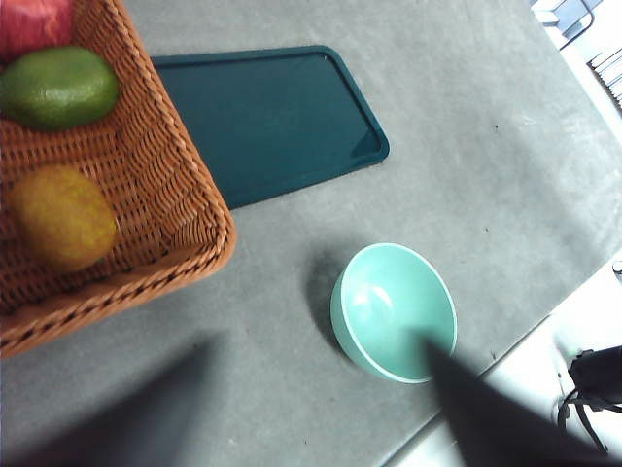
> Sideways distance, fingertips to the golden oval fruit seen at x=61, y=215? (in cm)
Left by 16.1 centimetres
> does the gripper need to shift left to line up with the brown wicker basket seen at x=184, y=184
Yes
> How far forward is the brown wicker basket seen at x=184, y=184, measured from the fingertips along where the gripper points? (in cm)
21.6 centimetres
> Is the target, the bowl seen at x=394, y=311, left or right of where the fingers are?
Right
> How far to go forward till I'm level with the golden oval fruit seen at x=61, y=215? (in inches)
6.2 inches
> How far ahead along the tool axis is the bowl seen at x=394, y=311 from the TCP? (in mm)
269 millimetres
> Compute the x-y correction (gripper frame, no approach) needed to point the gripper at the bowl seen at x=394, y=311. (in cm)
Right by 7.2 centimetres, down by 14.9 centimetres
